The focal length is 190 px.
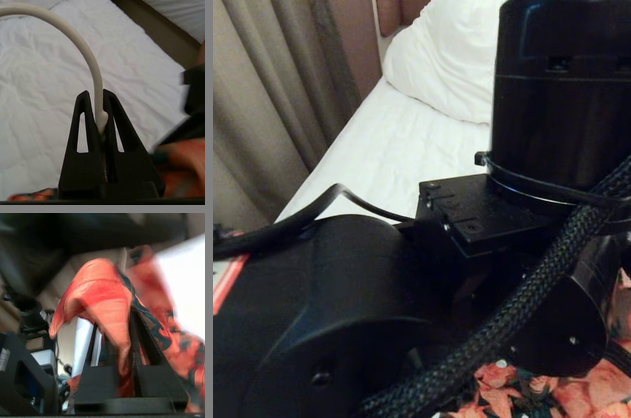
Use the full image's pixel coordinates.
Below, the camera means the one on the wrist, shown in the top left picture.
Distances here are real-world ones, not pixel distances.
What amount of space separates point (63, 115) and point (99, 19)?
50.7 cm

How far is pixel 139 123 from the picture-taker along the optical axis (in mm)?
541

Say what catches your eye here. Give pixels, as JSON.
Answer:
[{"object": "smooth cream hanger", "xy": [80, 42]}]

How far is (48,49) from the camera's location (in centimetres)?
66.2

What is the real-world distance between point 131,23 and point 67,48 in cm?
34.8

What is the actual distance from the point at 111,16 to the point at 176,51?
3.040 ft

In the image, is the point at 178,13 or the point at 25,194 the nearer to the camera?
the point at 25,194

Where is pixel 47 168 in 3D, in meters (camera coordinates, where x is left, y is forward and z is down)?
(0.135, 0.430, 0.160)

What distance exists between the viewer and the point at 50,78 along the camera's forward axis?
1.924ft

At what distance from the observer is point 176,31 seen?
5.035 ft

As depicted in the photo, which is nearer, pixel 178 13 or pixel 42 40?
pixel 42 40

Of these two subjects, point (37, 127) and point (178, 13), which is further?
point (178, 13)

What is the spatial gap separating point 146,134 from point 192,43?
3.994 ft

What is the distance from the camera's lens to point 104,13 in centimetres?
85.8

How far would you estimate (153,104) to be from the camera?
1.930ft

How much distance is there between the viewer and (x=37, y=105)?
0.523 meters

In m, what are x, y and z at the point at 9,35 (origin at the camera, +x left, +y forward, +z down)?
(0.364, 0.683, -0.263)

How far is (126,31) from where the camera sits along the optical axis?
802 mm
